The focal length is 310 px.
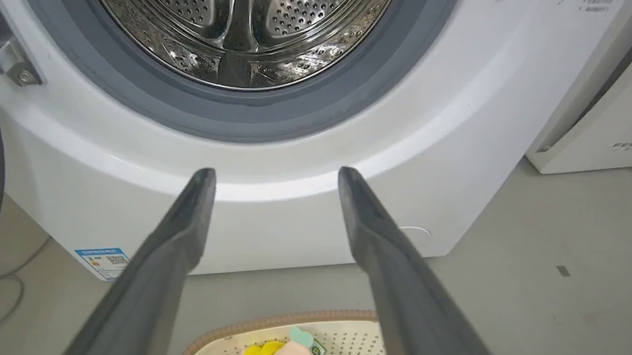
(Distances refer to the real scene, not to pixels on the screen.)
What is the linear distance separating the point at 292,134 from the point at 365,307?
0.352 meters

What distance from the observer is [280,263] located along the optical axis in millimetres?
531

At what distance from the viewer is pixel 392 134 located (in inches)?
14.09

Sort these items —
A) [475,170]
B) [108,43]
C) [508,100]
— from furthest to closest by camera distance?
[475,170] → [508,100] → [108,43]

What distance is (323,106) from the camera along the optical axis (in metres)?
0.320

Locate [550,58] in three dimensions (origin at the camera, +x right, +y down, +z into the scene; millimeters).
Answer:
(208, -106, 287)

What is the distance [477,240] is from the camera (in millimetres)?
643

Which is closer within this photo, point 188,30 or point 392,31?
point 392,31

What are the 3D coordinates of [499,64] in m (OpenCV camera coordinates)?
(0.170, -0.106, 0.299)

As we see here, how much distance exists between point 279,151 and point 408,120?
0.480 feet

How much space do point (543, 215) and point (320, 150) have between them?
583mm

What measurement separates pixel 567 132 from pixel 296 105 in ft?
2.079

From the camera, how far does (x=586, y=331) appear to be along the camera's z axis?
542 mm

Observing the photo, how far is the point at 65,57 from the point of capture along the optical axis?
0.237m

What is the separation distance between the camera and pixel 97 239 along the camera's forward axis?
0.407 m

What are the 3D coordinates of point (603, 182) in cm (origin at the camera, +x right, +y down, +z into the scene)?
(65.3, 1.0, 75.7)

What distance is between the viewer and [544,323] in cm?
54.8

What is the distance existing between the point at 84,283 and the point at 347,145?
54.1cm

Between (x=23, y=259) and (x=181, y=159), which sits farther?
(x=23, y=259)

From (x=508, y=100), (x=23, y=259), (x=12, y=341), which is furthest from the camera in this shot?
(x=23, y=259)

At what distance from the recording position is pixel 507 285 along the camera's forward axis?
1.932ft

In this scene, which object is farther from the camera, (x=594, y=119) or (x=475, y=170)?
(x=594, y=119)

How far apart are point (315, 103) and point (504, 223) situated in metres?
0.540
